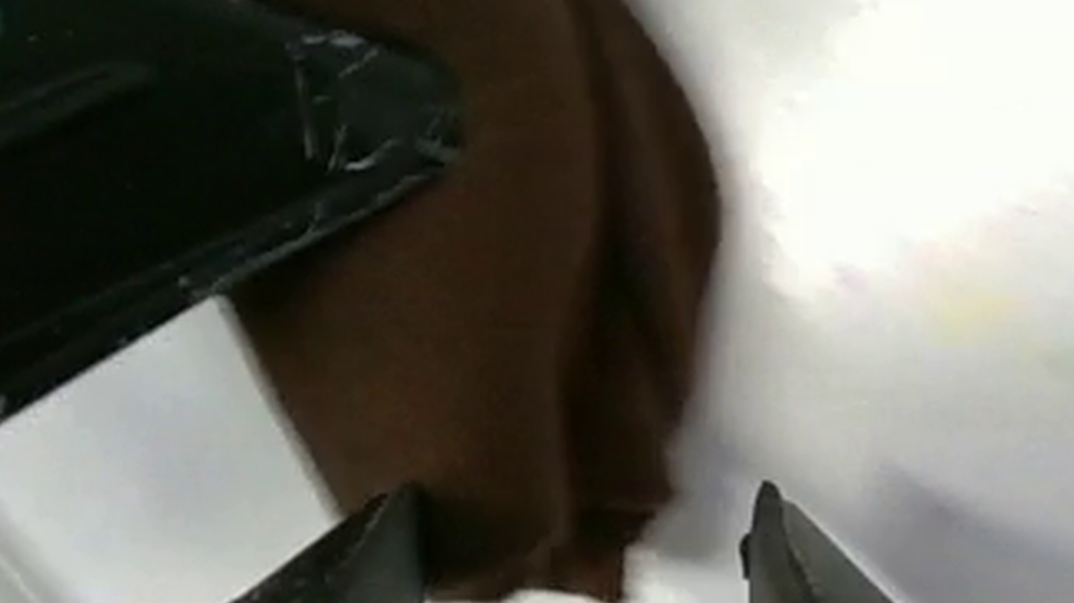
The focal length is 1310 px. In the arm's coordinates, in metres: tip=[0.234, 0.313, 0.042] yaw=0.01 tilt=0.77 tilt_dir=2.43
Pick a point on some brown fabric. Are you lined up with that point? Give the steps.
Brown fabric: at (488, 349)
Spot straight below the gripper: (675, 468)
Offset right in the picture: about -0.012 m
Offset up in the picture: about 0.019 m
Picture right, in the arm's axes = (cos(yaw), sin(yaw)) = (cos(0.01), sin(0.01)) = (1.000, 0.010)
Picture up, in the arm's axes = (-sin(yaw), cos(yaw)) = (-0.010, 1.000)
Move = offset right * picture right + offset up * picture up = -0.012 * (1.000, 0.010) + 0.019 * (-0.010, 1.000) = (-0.012, 0.019) m
New position = tip + move = (0.234, 0.313) + (-0.012, 0.019) = (0.222, 0.332) m
Distance to move = sqrt((-0.012)^2 + 0.019^2) = 0.022 m
Lined up (within 0.02 m)? 0.022 >= 0.02, so no
